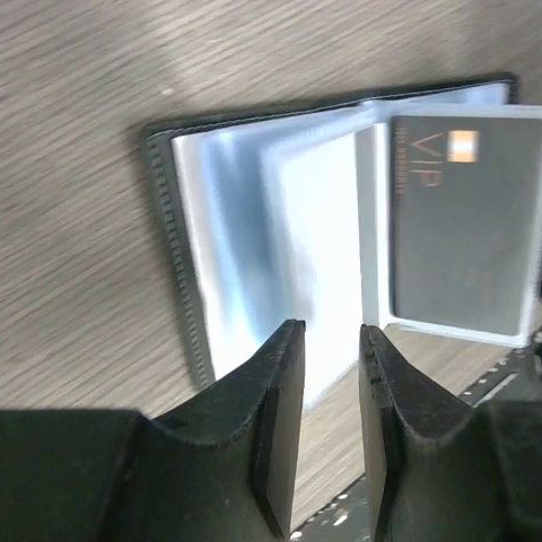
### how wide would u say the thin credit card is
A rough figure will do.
5cm.

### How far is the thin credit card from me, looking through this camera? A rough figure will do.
17cm.

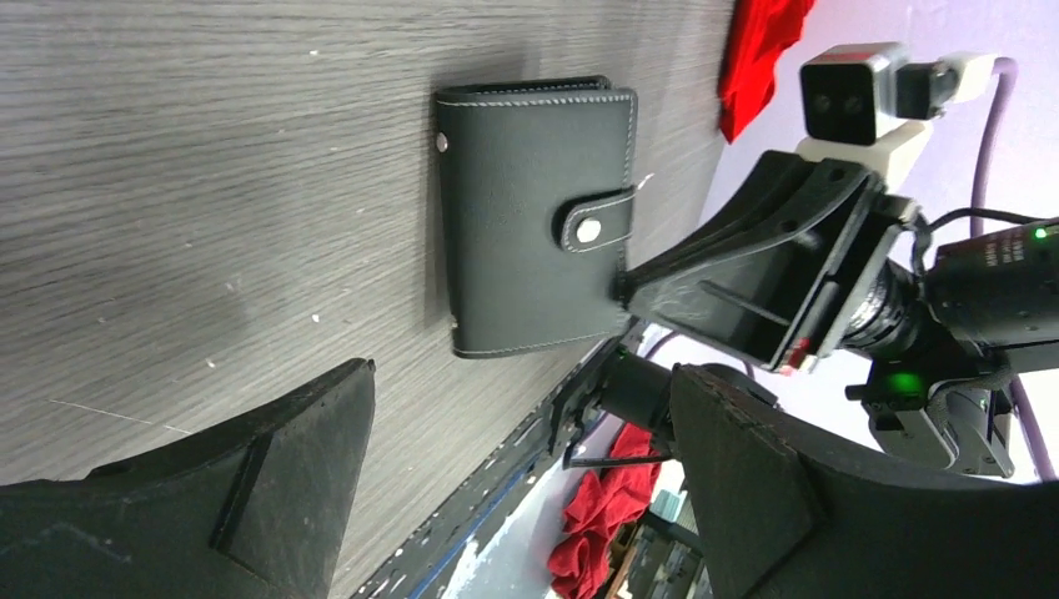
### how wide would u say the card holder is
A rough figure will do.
8cm.

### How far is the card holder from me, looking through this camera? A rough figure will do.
19cm.

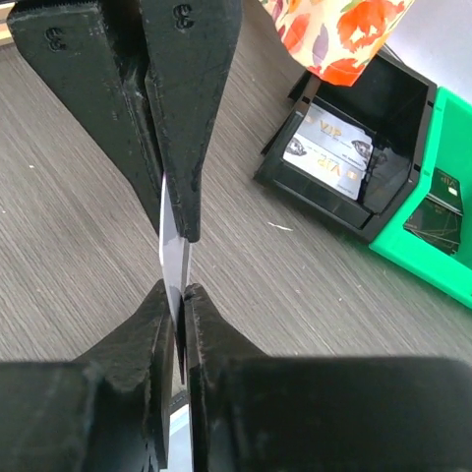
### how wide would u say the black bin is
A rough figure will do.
12cm.

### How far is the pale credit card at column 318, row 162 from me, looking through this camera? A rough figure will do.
42cm.

